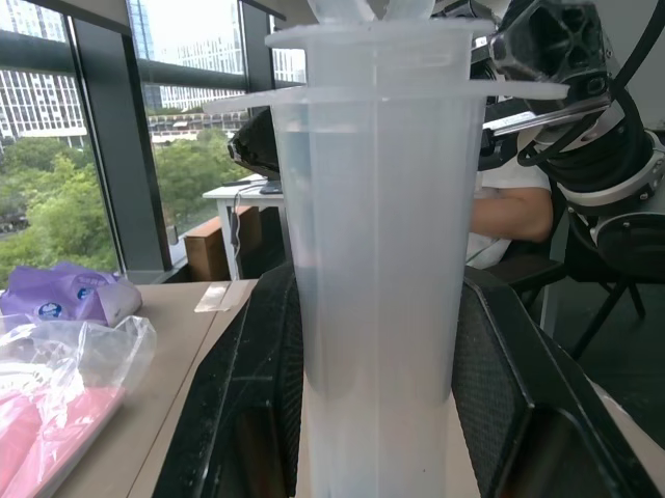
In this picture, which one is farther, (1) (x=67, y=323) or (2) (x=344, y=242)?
(1) (x=67, y=323)

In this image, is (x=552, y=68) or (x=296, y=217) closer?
(x=296, y=217)

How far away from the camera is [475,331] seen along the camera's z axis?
0.075m

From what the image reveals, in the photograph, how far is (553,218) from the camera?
0.918 meters

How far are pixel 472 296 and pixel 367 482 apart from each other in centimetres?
4.9

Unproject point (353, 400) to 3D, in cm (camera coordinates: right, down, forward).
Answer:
(0.4, 3.1, 8.6)

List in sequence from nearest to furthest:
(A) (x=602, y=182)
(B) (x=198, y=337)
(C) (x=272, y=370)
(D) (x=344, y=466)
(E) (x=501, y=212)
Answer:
(C) (x=272, y=370) → (D) (x=344, y=466) → (A) (x=602, y=182) → (B) (x=198, y=337) → (E) (x=501, y=212)

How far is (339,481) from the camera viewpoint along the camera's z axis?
9.5 centimetres

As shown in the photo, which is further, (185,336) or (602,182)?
(185,336)

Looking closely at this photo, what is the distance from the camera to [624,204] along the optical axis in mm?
276

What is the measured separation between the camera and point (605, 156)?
0.256 m

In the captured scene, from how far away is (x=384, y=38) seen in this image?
62 millimetres

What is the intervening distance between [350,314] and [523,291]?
0.815 m

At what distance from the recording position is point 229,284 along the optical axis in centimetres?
59.2

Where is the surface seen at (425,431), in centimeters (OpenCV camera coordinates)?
(2.0, 3.8, 8.7)

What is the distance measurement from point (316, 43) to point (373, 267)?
38 mm

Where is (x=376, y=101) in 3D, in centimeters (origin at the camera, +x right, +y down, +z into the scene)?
(0.7, -2.3, 6.3)

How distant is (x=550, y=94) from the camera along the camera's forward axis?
6.3 cm

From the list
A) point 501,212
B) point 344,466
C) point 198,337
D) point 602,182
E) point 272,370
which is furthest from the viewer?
point 501,212

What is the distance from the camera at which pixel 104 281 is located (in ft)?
1.498

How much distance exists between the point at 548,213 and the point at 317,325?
0.951 m

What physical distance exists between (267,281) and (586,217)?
29.9cm
